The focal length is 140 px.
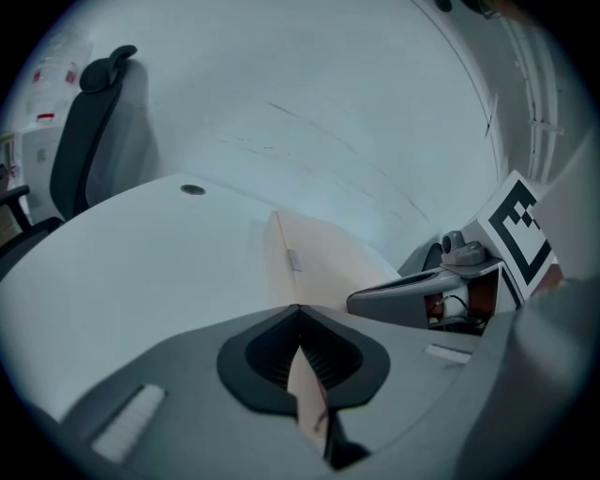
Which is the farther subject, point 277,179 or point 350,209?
point 350,209

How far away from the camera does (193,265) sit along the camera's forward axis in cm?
16.9

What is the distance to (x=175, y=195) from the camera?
0.265 m

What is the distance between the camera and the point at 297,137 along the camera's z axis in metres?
0.406

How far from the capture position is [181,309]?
11.8 centimetres

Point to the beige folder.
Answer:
(327, 258)

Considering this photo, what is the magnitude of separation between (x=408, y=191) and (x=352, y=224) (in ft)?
1.097

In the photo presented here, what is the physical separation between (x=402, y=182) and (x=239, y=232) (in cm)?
69.8

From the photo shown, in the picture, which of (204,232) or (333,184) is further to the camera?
(333,184)

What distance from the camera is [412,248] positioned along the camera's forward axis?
0.796m

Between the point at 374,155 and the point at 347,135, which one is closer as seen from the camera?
the point at 347,135

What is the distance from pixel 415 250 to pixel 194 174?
1.259m

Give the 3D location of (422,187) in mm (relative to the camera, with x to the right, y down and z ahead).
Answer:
(630, -261, 571)

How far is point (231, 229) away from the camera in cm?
27.7

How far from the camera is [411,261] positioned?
32.77 inches

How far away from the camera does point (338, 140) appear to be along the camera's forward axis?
427mm

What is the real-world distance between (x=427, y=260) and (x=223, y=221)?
3.664 ft

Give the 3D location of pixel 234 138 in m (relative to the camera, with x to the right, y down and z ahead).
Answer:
(-0.208, -0.318, 0.374)
